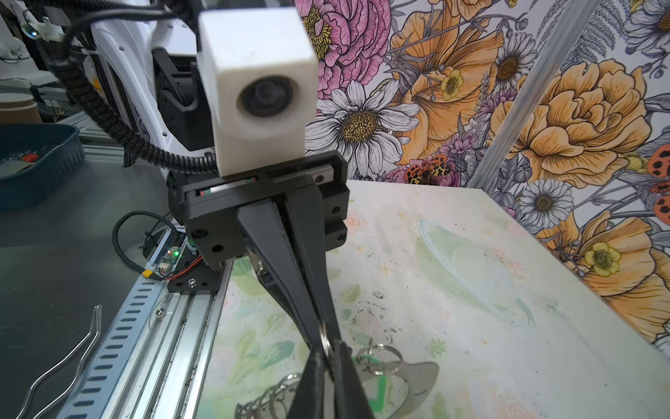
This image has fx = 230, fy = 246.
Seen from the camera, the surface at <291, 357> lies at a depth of 303 mm.
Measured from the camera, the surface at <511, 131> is 688 mm away.
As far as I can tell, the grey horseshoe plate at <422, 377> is 306 mm from the camera.
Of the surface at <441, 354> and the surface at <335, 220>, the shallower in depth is the surface at <335, 220>.
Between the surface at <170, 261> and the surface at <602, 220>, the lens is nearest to the surface at <170, 261>.
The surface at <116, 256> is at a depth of 384 mm.
